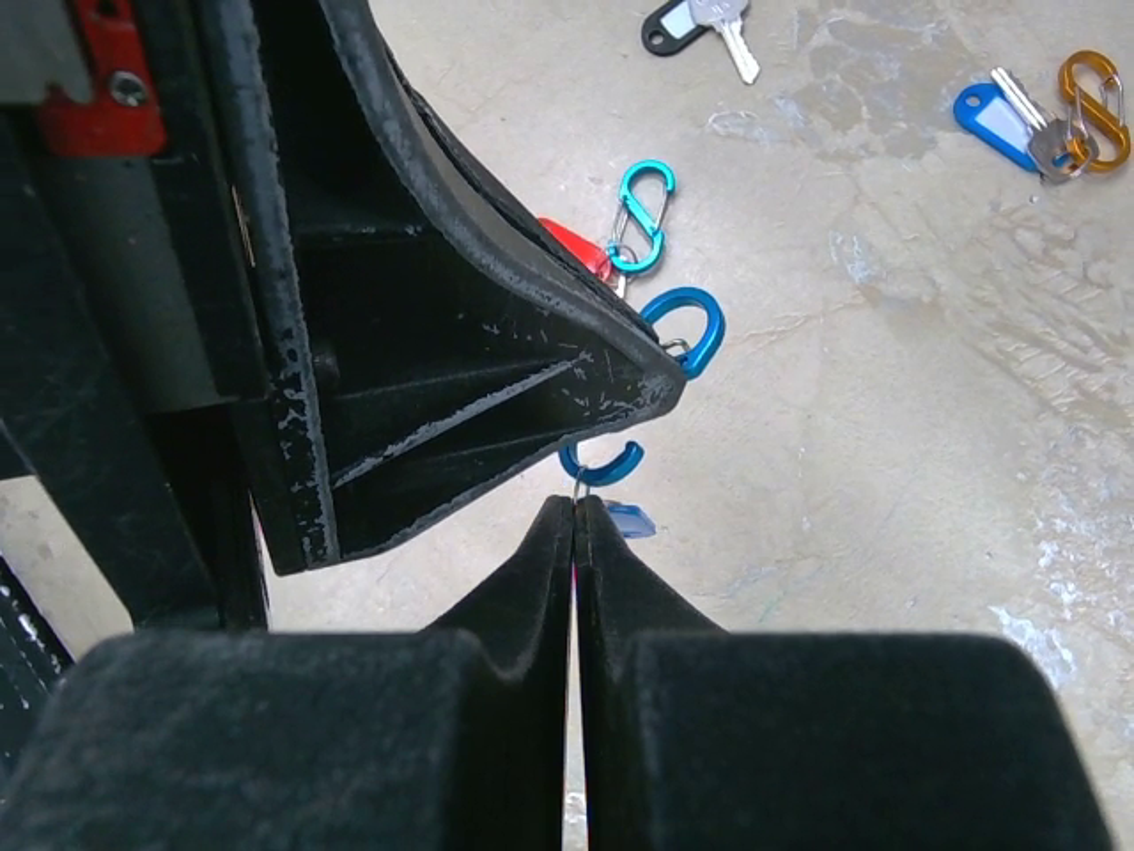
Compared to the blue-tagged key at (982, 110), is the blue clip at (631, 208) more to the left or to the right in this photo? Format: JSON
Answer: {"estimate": "left"}
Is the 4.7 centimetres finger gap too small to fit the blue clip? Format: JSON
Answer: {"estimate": false}
